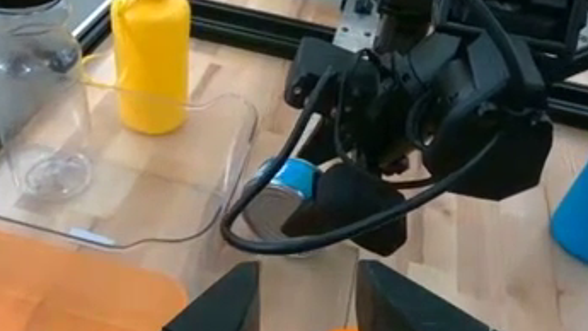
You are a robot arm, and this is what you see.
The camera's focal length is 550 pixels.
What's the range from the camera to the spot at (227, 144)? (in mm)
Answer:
581
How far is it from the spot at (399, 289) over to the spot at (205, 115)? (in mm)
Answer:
536
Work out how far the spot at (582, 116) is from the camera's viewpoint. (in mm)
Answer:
690
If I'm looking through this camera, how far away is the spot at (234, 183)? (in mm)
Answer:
528
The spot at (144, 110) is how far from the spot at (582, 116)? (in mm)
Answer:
519
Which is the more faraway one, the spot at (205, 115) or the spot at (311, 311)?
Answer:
spot at (205, 115)
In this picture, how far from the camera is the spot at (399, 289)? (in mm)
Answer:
92
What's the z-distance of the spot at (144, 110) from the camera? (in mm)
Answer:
547
